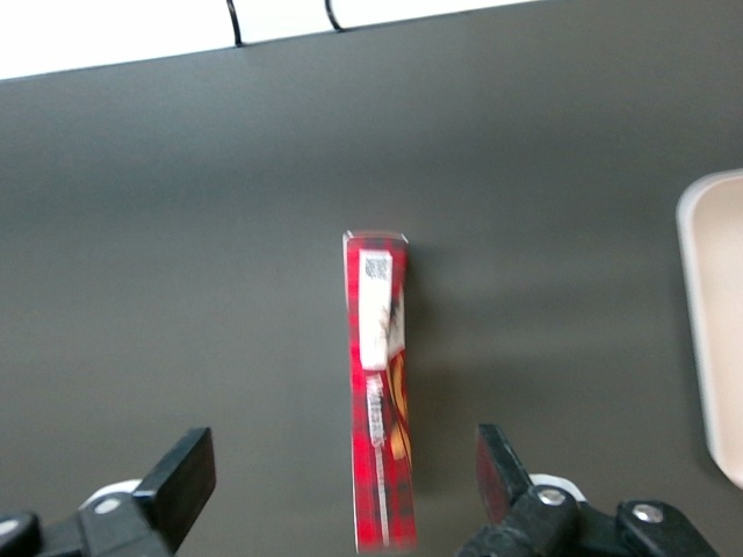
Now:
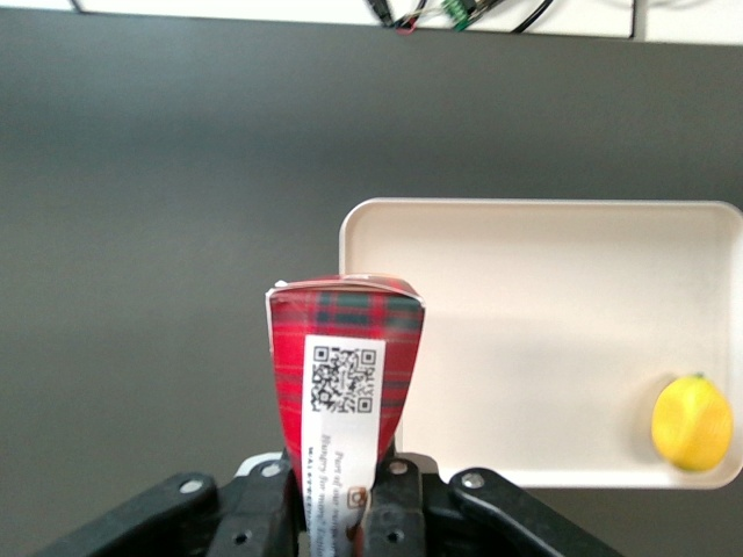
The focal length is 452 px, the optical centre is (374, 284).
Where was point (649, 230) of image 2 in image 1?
out of view
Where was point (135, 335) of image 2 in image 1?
[470, 366]
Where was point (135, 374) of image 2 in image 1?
[476, 406]
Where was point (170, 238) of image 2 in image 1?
[490, 255]
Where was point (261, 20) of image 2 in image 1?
out of view
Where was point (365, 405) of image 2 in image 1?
moved
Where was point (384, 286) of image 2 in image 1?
moved
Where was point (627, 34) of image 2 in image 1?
out of view
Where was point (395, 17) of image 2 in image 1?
out of view
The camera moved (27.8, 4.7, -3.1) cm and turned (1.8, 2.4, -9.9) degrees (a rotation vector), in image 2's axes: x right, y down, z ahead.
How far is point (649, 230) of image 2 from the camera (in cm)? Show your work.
Match in image 1: out of view, so can't triangulate
Depth by eye ≈ 42.0 cm
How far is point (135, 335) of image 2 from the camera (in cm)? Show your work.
Match in image 1: (470, 366)
Lens distortion: small
With the camera's turn undone = (470, 366) rotated by (-1.8, -2.4, 9.9) degrees = (434, 394)
Parallax in x = 434 - 135 = 299 px
Pixels from centre = 434 - 374 = 60 px
Depth = (focal length · move right - pixels from centre · move ahead) / parallax = (452 · 27.8 - 60 · (-3.1)) / 299 = (12565.6 - (-186)) / 299 = 12751.6 / 299 = 42.6 cm
